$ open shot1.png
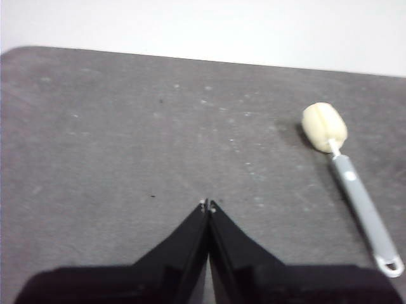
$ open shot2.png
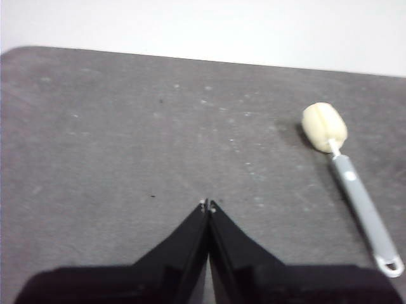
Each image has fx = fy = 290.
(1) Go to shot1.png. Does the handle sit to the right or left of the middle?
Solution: right
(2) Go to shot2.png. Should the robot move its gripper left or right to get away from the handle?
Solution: left
